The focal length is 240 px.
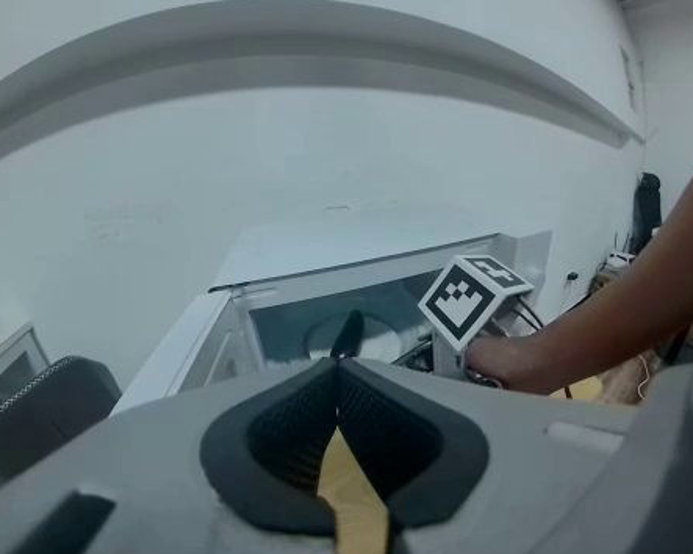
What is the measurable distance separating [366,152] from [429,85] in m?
0.333

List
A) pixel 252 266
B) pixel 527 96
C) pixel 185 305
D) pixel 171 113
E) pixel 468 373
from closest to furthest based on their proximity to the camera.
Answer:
pixel 468 373
pixel 252 266
pixel 171 113
pixel 185 305
pixel 527 96

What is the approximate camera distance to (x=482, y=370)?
0.195 meters

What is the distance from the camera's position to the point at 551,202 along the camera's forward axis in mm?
987

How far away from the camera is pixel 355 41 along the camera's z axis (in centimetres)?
48.5

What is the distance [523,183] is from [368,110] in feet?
2.603

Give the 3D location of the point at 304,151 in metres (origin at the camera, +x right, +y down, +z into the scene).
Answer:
(-0.113, -0.338, 0.572)

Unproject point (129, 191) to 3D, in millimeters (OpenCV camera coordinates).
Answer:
(-580, -211, 461)

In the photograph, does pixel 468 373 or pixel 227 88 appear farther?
pixel 227 88

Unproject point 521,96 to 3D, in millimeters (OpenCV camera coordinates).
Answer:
(781, -757, 716)

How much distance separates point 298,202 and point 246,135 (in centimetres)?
22.8

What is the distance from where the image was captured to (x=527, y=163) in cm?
84.3

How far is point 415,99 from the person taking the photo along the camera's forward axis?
1.979 ft

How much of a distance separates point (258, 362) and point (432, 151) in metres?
0.768

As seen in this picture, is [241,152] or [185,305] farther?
[185,305]

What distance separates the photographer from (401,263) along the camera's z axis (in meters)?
0.257

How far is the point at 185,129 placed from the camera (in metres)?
0.454

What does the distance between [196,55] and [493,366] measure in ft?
2.776

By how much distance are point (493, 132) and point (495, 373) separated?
948mm

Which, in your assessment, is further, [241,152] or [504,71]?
[504,71]

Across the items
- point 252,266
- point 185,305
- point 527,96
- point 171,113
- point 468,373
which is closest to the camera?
point 468,373

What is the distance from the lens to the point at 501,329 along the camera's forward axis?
20.6cm

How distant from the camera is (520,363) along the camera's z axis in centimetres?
17.8
